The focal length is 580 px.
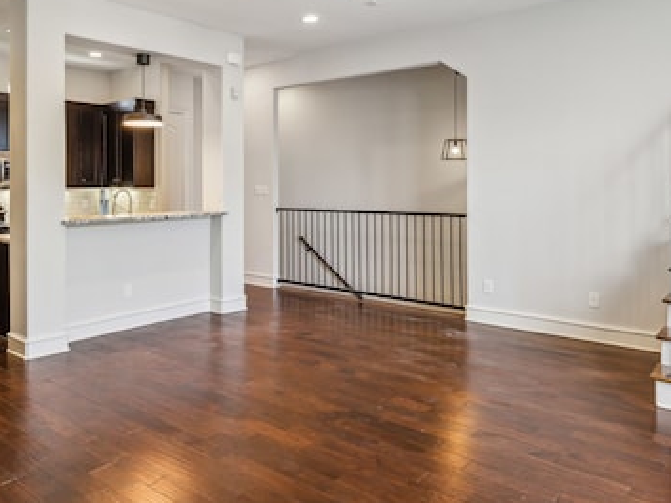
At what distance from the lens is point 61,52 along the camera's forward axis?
4.40 metres

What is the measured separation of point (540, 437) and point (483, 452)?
43cm

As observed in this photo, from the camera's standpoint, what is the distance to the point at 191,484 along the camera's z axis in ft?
9.07

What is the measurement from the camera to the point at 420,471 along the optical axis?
3.06 meters

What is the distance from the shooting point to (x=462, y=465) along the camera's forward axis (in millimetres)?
3152

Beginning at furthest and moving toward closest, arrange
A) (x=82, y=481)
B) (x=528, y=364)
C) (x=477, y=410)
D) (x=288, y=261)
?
(x=288, y=261) > (x=528, y=364) > (x=477, y=410) > (x=82, y=481)

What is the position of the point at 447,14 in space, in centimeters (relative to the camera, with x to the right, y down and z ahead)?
(106, -231, 570)

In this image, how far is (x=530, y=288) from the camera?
599 cm

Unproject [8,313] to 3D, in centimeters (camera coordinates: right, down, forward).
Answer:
(-289, 56, 481)

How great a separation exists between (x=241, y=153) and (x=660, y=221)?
3.93 metres

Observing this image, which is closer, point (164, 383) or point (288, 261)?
point (164, 383)

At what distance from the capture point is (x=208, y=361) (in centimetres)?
464

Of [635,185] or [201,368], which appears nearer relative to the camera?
[201,368]

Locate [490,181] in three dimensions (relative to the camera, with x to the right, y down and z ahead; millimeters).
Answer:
(1502, -718, 6098)

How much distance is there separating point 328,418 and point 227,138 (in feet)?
11.6

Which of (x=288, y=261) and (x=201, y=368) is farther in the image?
(x=288, y=261)

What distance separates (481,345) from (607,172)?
1.87m

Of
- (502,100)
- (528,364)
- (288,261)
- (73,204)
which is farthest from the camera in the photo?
(288,261)

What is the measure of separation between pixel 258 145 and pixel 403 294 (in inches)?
111

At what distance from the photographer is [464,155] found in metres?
7.55

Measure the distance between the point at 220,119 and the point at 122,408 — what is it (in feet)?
11.4

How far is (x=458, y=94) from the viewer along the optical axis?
24.9 feet

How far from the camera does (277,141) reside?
25.3 feet
